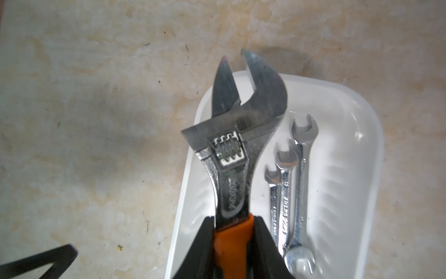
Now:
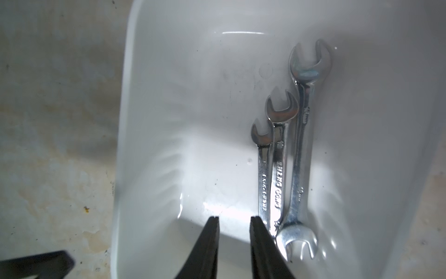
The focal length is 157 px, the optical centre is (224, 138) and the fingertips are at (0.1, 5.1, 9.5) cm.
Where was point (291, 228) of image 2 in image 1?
[295, 249]
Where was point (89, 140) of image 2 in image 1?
[129, 185]
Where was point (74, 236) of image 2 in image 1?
[104, 275]
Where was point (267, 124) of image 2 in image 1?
[276, 170]
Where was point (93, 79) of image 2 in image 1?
[137, 136]
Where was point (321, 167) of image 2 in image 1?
[315, 201]
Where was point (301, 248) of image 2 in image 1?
[303, 265]
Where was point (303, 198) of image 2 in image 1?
[303, 225]
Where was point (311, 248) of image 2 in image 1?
[310, 265]
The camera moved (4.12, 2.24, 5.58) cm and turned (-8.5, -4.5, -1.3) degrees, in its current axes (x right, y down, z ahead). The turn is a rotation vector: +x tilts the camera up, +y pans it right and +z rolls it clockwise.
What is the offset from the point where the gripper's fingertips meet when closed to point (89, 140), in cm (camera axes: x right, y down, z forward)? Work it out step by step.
Same point in image 1: (129, 185)
Lens distortion: small
With the camera's turn undone = (129, 185) rotated by (8.5, 4.5, 1.3) degrees = (147, 157)
Disparity in x = 147 − 89 = 58 px
Pixels from centre = 147 − 224 = -77 px
Depth = (focal length × move right − pixels from centre × move ahead) ÷ disparity = (157 × 4.12 − (-77) × 5.58) ÷ 58 = (646.84 − (-429.66)) ÷ 58 = 1076.5 ÷ 58 = 18.6 cm
Right of the camera ≈ -16.2 cm
Down from the camera ≈ 0.3 cm
Offset = (right, down, depth) − fingertips = (-16.2, 0.3, 18.6) − (0.1, 5.1, 9.5) = (-16.3, -4.8, 9.1) cm
Between the fingers? no
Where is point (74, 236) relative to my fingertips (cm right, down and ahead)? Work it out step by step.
Same point in image 1: (104, 275)
Lens distortion: small
With the camera's turn undone = (104, 275) rotated by (8.5, 4.5, 1.3) degrees = (131, 231)
Disparity in x = 131 − 74 = 57 px
Pixels from centre = 131 − 224 = -93 px
Depth = (focal length × move right − pixels from centre × move ahead) ÷ disparity = (157 × 4.12 − (-93) × 5.58) ÷ 57 = (646.84 − (-518.94)) ÷ 57 = 1165.78 ÷ 57 = 20.5 cm
Right of the camera ≈ -19.8 cm
Down from the camera ≈ 12.0 cm
Offset = (right, down, depth) − fingertips = (-19.8, 12.0, 20.5) − (0.1, 5.1, 9.5) = (-19.9, 6.9, 11.0) cm
Between the fingers? no
